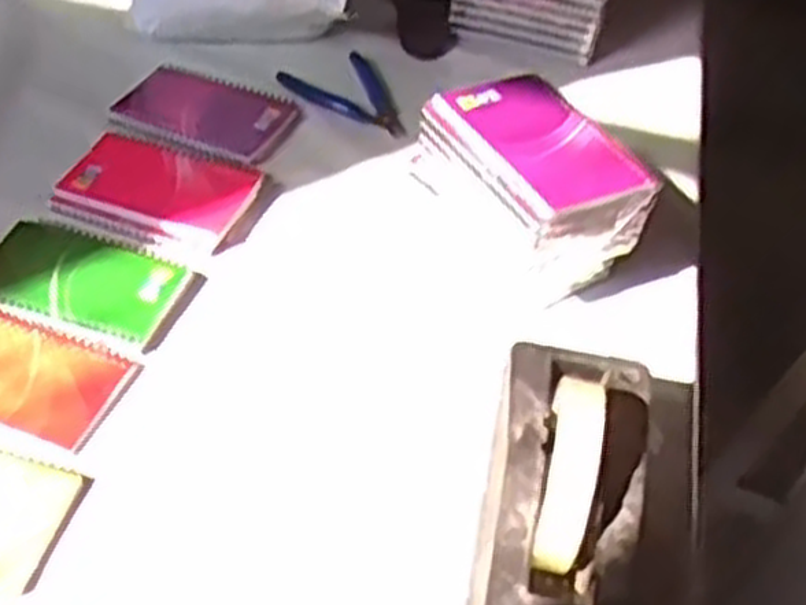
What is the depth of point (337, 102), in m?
0.883
